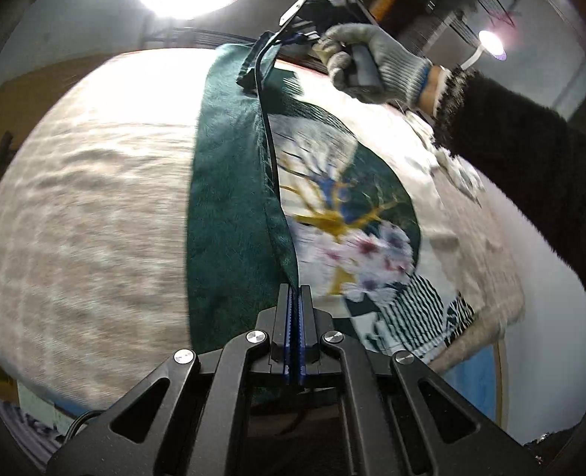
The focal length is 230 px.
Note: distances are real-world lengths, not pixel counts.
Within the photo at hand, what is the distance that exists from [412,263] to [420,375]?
0.749 feet

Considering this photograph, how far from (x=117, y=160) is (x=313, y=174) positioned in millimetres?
229

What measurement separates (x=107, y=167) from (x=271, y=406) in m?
0.271

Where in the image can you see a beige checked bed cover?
(90,206)

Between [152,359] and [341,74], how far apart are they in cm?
30.7

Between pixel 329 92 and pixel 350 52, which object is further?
pixel 329 92

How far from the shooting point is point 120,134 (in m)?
0.203

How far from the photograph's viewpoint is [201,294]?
0.524ft

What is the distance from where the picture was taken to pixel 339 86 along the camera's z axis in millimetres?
206

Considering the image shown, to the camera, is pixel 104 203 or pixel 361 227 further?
pixel 361 227

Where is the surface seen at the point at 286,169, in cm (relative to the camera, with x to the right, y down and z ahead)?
(-0.7, -7.7, 25.4)

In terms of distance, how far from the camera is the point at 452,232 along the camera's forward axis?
13.78 inches

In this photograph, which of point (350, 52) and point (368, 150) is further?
point (368, 150)

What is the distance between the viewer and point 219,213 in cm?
19.5

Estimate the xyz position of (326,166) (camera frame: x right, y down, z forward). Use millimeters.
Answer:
(43, -92, 285)

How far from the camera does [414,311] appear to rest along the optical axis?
0.739 ft

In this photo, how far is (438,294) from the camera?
254 millimetres

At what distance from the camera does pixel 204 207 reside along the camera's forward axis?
195 millimetres
